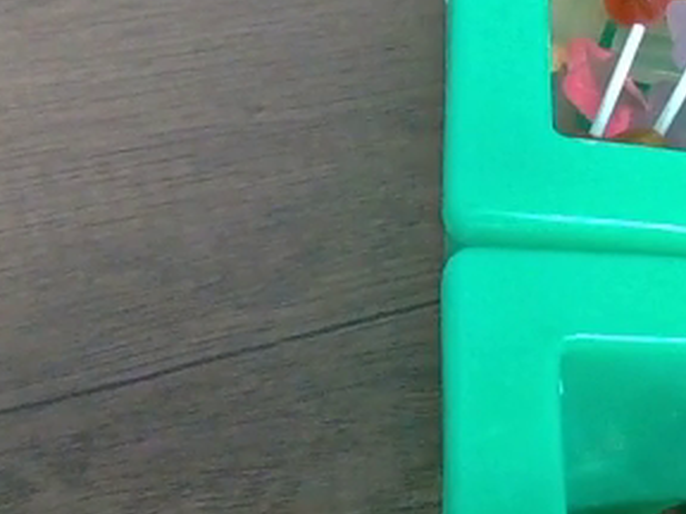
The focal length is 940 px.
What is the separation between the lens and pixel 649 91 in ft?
0.584

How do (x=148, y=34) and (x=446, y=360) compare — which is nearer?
(x=446, y=360)

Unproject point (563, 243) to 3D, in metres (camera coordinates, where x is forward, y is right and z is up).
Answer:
(0.087, 0.021, 0.001)

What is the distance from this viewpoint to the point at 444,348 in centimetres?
8.3

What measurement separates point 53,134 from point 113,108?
0.012m

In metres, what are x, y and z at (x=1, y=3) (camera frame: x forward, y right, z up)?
(0.197, -0.064, 0.048)

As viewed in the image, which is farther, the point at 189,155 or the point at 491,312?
the point at 189,155

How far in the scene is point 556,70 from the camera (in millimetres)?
180

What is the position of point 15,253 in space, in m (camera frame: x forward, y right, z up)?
(0.173, -0.055, 0.000)

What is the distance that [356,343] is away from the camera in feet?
0.546

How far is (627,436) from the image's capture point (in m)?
0.106

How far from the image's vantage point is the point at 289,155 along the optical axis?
184 mm

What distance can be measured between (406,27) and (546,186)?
0.119 metres

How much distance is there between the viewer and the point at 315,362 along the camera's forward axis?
16.5cm

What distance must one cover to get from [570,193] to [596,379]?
0.019m

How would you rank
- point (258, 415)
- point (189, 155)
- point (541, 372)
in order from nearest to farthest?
point (541, 372), point (258, 415), point (189, 155)

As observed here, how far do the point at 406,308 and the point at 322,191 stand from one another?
2.8cm

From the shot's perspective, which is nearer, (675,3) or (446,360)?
(446,360)

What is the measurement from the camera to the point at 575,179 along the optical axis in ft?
0.288

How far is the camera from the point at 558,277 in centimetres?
8.5

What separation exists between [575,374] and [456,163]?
0.023 meters

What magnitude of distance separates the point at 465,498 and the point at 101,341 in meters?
0.103

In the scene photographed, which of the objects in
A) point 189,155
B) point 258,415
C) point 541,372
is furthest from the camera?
point 189,155
